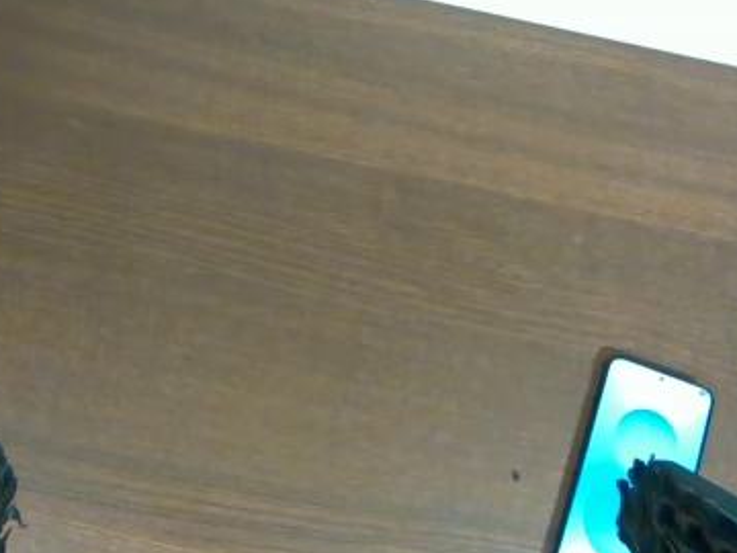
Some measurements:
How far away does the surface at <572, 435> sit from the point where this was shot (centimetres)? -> ~46.5 cm
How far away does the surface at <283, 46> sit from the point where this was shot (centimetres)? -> ~50.7 cm
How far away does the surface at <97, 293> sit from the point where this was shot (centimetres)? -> ~45.3 cm
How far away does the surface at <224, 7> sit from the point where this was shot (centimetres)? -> ~50.9 cm
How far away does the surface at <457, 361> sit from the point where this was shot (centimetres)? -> ~46.8 cm
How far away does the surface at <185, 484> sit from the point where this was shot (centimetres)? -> ~43.3 cm
